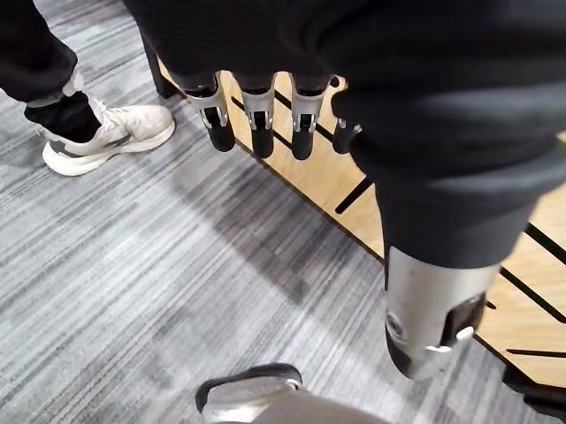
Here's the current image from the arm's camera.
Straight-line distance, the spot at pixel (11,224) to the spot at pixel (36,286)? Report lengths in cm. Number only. 15.0
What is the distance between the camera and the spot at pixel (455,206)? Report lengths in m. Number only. 0.061
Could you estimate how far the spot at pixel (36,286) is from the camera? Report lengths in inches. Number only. 20.3
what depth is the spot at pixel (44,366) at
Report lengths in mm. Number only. 470
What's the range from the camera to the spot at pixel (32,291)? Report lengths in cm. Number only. 51.0
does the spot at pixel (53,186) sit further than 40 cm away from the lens Yep.
